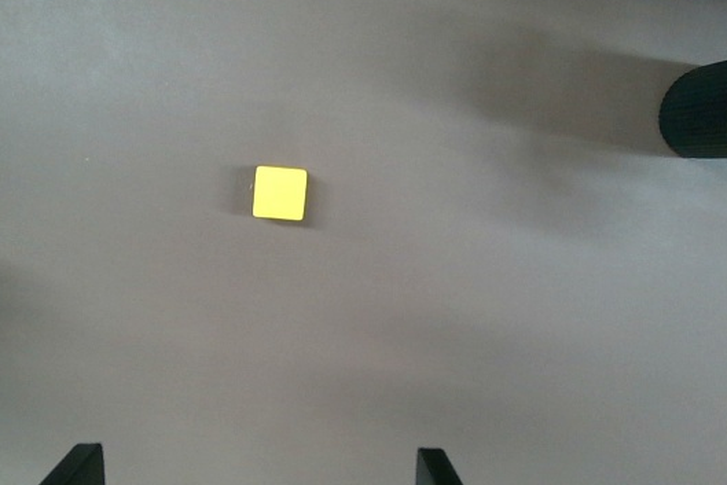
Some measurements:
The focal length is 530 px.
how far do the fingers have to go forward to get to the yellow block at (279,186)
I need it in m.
0.37 m
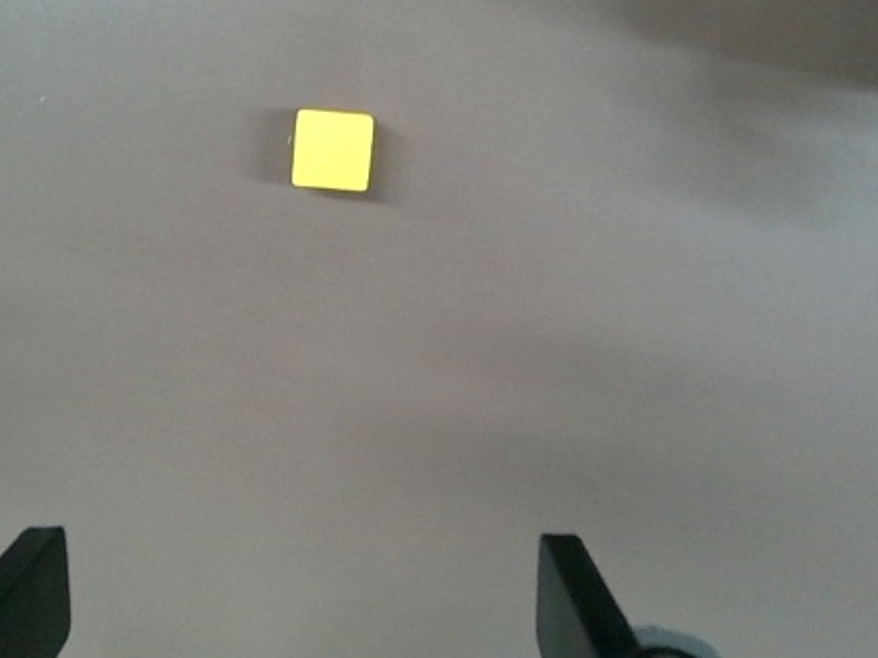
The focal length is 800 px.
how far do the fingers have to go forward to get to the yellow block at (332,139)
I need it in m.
0.37 m
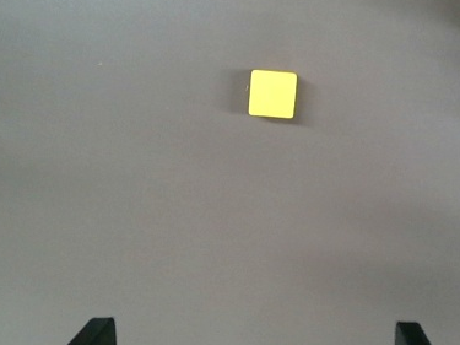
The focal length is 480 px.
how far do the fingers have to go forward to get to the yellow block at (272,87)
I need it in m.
0.37 m
